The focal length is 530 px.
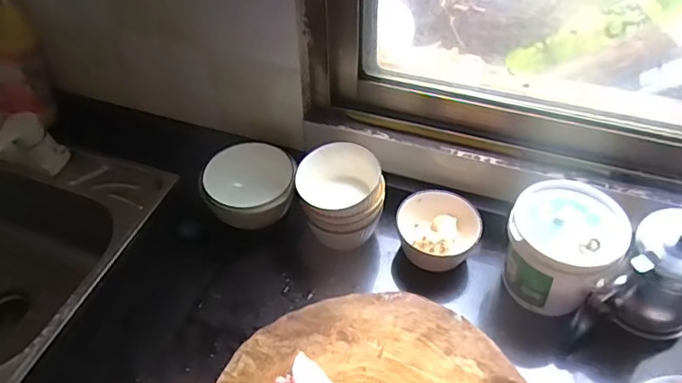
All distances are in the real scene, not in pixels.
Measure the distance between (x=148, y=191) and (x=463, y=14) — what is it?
0.62 m

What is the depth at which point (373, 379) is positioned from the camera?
536 mm

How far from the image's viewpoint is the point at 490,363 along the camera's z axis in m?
0.54

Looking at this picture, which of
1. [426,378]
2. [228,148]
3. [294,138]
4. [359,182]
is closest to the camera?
[426,378]

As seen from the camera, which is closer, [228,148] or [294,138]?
[228,148]

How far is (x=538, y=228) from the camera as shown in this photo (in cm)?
60.7

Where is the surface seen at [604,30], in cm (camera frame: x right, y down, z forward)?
(47.0, -28.8, 94.9)

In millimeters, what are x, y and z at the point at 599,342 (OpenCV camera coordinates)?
(332, 195, 683)

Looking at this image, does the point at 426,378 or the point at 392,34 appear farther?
the point at 392,34

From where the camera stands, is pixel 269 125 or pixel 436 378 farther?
pixel 269 125

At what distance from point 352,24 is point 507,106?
0.23 meters

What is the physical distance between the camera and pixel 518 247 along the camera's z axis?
0.60m

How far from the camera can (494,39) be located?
97.2 cm

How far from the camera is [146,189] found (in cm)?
86.3

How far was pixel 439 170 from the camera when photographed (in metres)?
0.73

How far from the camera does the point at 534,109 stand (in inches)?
27.38

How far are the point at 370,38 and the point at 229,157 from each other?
25.9 cm

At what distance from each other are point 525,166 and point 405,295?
0.24 metres

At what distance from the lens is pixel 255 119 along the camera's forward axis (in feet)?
2.73

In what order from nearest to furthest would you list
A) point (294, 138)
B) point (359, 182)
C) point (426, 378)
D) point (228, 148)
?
1. point (426, 378)
2. point (359, 182)
3. point (228, 148)
4. point (294, 138)

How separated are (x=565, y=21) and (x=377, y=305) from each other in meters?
0.66

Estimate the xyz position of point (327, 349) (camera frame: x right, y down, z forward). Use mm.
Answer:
(-15, 166, 557)

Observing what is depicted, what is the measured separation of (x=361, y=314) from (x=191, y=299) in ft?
0.82
